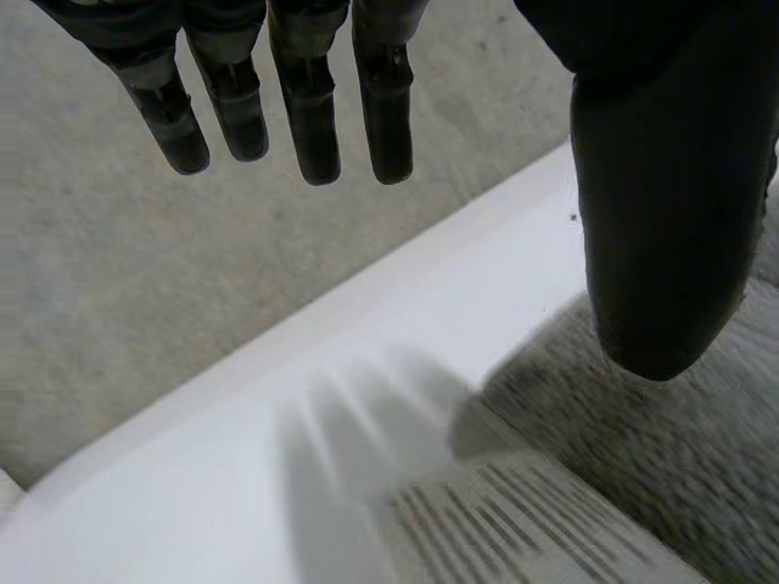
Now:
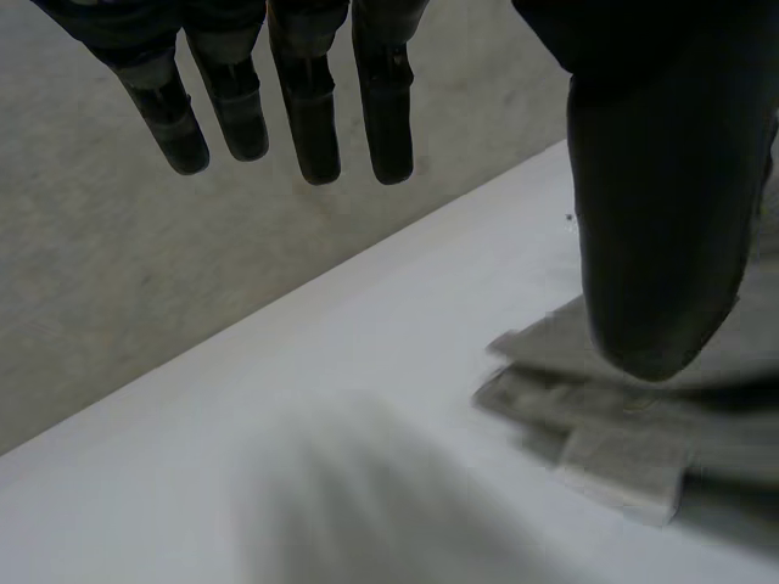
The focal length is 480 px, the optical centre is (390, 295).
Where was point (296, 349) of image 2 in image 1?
[481, 265]
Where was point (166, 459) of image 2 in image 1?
[353, 390]
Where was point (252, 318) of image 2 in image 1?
[395, 254]
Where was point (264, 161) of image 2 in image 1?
hidden
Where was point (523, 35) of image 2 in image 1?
out of view
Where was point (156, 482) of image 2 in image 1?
[351, 416]
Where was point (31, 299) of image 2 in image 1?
[166, 238]
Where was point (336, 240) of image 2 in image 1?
[481, 164]
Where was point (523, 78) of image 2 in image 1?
out of view
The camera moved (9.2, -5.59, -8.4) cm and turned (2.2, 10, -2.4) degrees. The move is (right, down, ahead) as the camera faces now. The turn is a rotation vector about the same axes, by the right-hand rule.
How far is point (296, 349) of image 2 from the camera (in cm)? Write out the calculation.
Match in image 1: (481, 265)
Lens distortion: small
Without the rotation = (481, 265) rotated by (-2.2, -10, 2.4) degrees = (397, 286)
Parallax in x = 397 - 296 = 101 px
Pixels from centre = 397 - 390 = 7 px
Depth = (focal length · move right - pixels from centre · move ahead) / parallax = (480 · 9.2 - 7 · (-8.4)) / 101 = (4416 - (-58.8)) / 101 = 4474.8 / 101 = 44.3 cm
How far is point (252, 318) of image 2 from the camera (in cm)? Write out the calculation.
Match in image 1: (395, 254)
Lens distortion: small
Without the rotation = (395, 254) rotated by (-2.2, -10, 2.4) degrees = (312, 271)
Parallax in x = 312 - 252 = 60 px
Pixels from centre = 312 - 390 = -78 px
Depth = (focal length · move right - pixels from centre · move ahead) / parallax = (480 · 9.2 - (-78) · (-8.4)) / 60 = (4416 - 655.2) / 60 = 3760.8 / 60 = 62.7 cm
